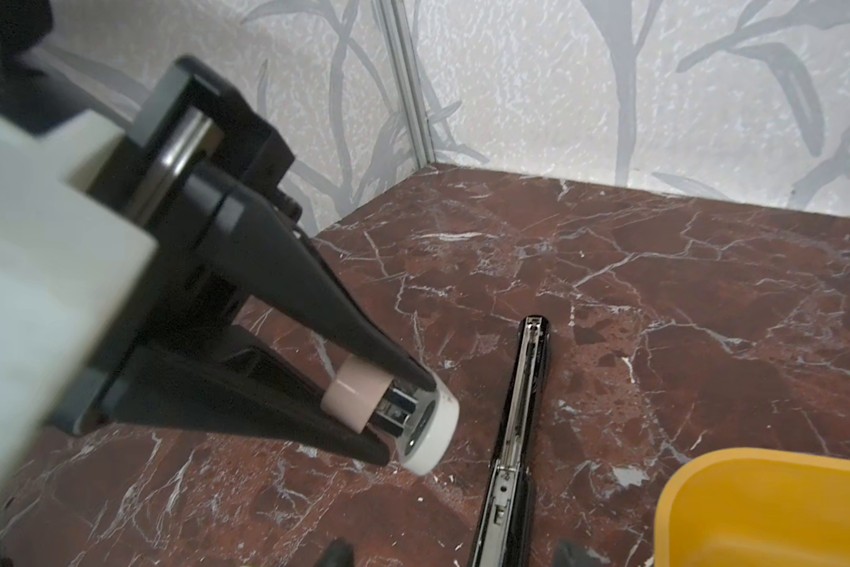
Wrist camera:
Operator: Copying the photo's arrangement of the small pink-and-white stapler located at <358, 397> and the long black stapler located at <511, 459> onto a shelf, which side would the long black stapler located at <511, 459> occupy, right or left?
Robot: right
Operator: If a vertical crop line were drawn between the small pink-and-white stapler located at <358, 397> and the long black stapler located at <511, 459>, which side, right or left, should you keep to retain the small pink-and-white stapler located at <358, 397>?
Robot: left
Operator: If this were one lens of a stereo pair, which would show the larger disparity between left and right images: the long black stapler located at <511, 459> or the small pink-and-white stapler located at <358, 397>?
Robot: the small pink-and-white stapler
